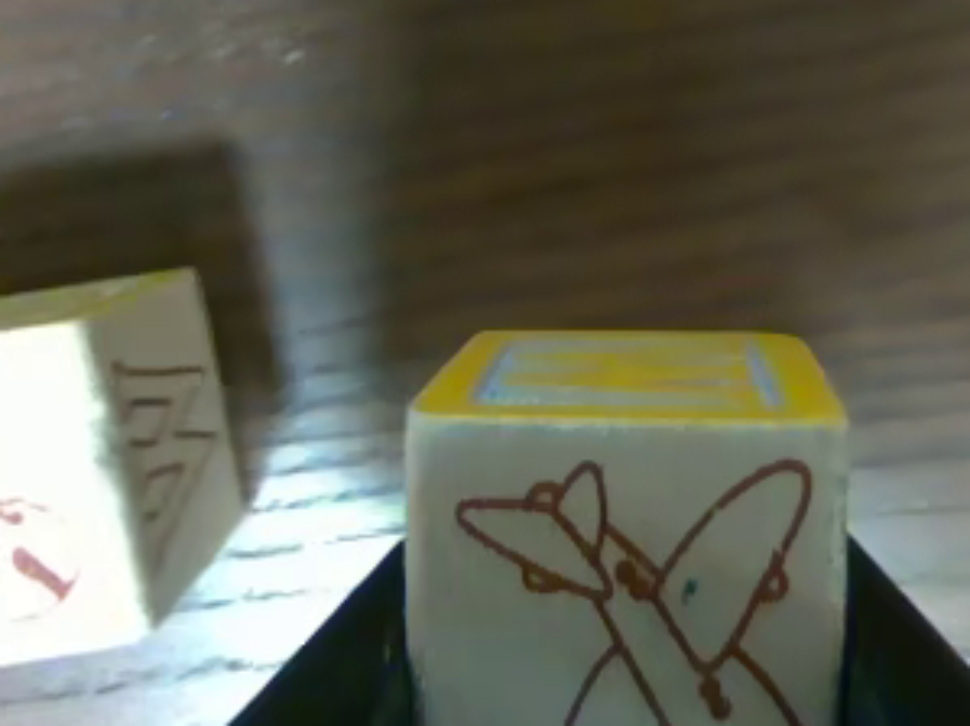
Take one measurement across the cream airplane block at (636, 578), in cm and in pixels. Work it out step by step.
Real span ≈ 2.9 cm
Opposite edges: (407, 578), (845, 578)
Span in pixels = 845 - 407 = 438 px
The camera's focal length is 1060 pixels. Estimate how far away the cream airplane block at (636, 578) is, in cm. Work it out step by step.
Distance = focal length · real span / span in pixels = 1060 · 2.9 / 438 = 7.0 cm
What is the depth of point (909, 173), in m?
0.120
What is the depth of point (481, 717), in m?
0.070
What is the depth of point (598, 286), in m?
0.121
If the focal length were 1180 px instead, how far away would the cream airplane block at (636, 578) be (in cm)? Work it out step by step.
Distance = focal length · real span / span in pixels = 1180 · 2.9 / 438 = 7.8 cm
